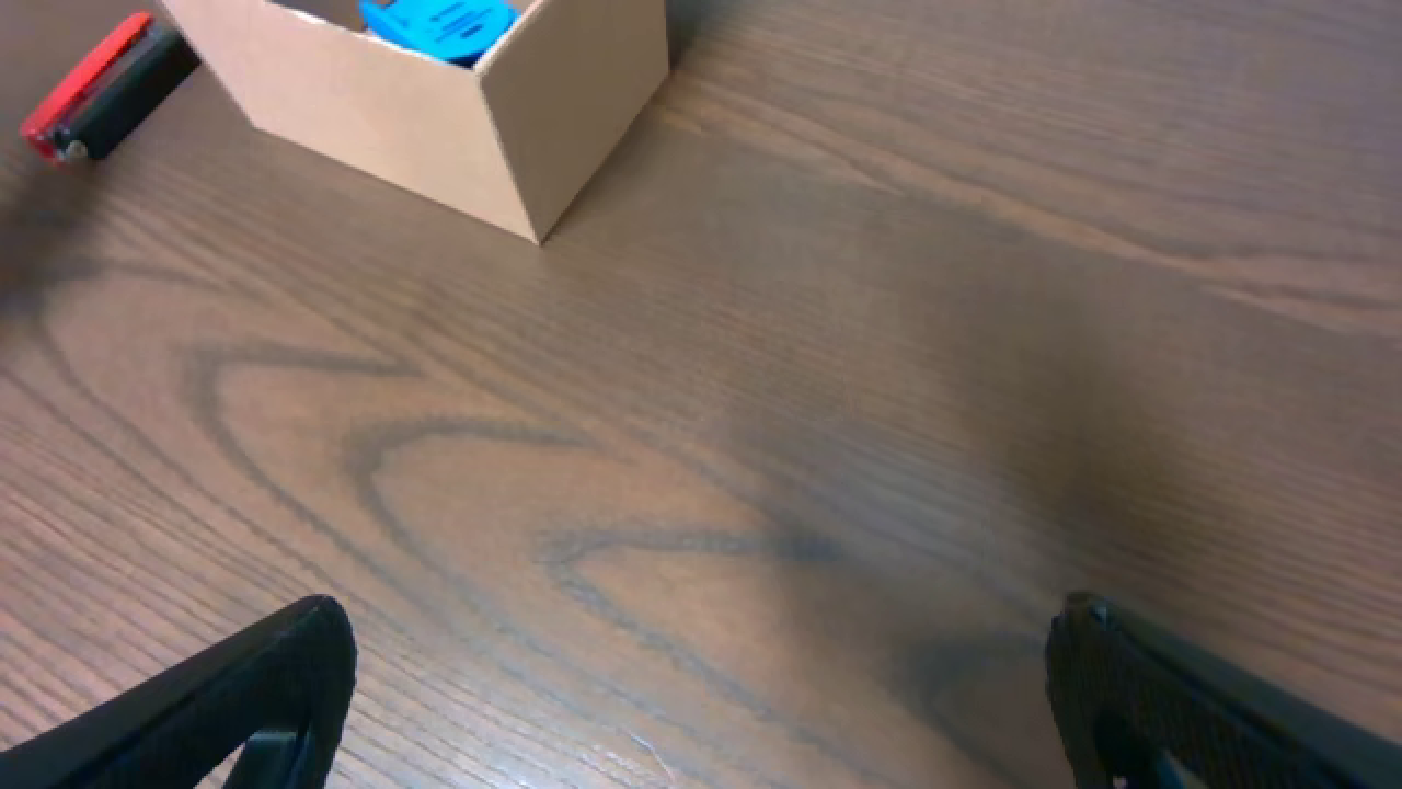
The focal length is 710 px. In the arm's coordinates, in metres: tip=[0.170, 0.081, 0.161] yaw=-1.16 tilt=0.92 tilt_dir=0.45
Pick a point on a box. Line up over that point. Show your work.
Box: at (493, 134)
Going straight down, the gripper lands at: (720, 724)
Offset right in the image ≈ -0.086 m
Offset up in the image ≈ 0.205 m
Image right, in the arm's axes = (cos(yaw), sin(yaw)) = (cos(-1.16), sin(-1.16)) = (0.399, -0.917)
Image up, in the arm's axes = (-sin(yaw), cos(yaw)) = (0.917, 0.399)
Move = offset right × image right + offset up × image up = -0.086 × (0.399, -0.917) + 0.205 × (0.917, 0.399) = (0.154, 0.161) m
Target = tip + move = (0.170, 0.081) + (0.154, 0.161) = (0.324, 0.242) m
Length of the move = √(0.154² + 0.161²) = 0.223 m
Already lined up (within 0.02 m)? 0.223 ≥ 0.02, so no
